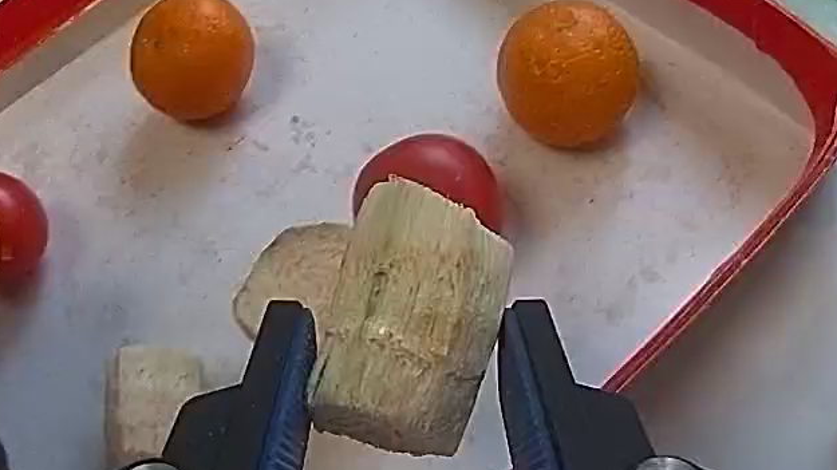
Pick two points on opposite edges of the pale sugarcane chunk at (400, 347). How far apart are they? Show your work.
Physical size ≈ 3.7 cm
Edges: (367, 442), (452, 202)
Apparent size = √((452 − 367)² + (442 − 202)²) = 255 px
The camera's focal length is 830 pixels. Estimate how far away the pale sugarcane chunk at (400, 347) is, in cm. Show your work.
Distance = focal length × physical size ÷ apparent size = 830 × 3.7 ÷ 255 = 12.0 cm
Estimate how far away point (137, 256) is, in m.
0.21
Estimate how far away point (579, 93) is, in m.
0.18
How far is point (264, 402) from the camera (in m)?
0.09
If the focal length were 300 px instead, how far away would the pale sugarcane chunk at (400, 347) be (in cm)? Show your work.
Distance = focal length × physical size ÷ apparent size = 300 × 3.7 ÷ 255 = 4.4 cm
